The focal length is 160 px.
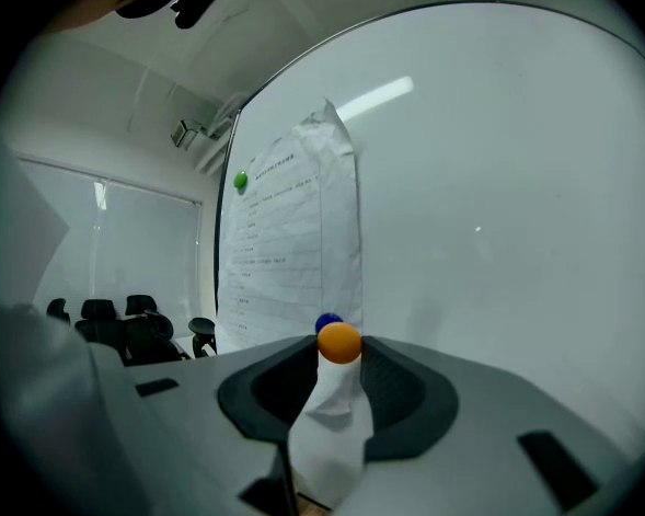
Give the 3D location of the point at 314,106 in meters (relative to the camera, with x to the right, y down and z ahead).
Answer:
(-0.013, -0.186, 0.163)

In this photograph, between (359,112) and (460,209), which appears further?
(359,112)

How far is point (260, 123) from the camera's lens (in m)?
0.236

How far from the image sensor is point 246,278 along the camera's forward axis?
20.0 centimetres

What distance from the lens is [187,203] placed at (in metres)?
1.745

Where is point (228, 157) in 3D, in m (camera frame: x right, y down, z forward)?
(-0.201, -0.211, 0.297)

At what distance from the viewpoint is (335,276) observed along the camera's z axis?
133 mm

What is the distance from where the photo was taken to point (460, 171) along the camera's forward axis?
0.082m

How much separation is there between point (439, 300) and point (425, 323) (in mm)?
18

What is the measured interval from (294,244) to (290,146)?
0.120 metres

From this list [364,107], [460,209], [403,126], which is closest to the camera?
[460,209]

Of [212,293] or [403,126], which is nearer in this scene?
[403,126]

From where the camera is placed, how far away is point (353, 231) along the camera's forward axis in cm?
12.6

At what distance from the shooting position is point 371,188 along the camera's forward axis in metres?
0.119

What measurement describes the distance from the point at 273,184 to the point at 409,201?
155 millimetres

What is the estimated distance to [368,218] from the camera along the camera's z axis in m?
0.120

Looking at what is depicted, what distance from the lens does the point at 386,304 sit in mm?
109

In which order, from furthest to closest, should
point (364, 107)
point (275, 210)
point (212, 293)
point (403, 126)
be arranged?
point (212, 293) > point (275, 210) > point (364, 107) > point (403, 126)

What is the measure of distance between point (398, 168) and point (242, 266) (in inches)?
8.09

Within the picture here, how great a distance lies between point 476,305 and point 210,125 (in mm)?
2689

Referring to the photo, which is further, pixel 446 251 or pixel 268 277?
pixel 268 277

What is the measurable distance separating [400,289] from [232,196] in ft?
0.918

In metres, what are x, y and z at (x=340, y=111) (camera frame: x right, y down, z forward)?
(0.016, -0.156, 0.141)
